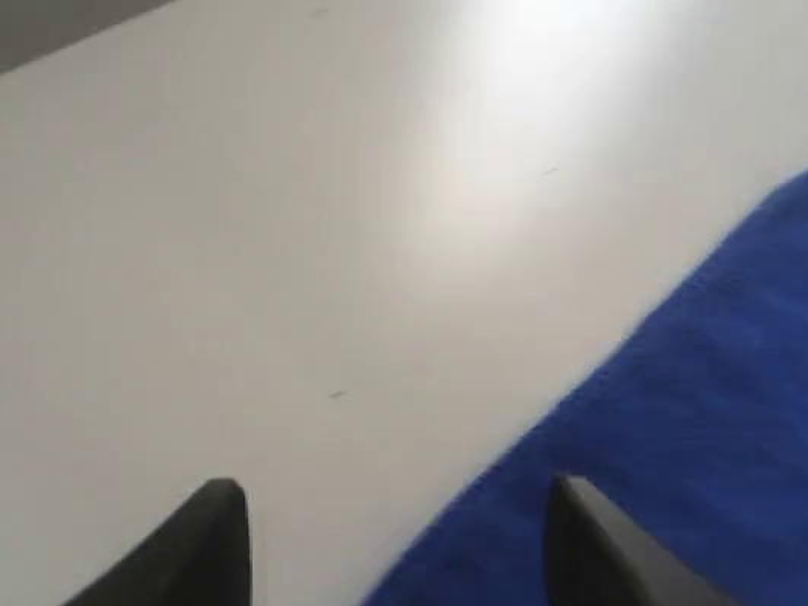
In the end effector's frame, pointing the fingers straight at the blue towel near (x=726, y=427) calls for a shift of 10.9 cm right and 4.4 cm down.
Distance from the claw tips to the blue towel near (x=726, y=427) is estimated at 16.8 cm.
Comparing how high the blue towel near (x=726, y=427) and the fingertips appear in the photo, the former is higher.
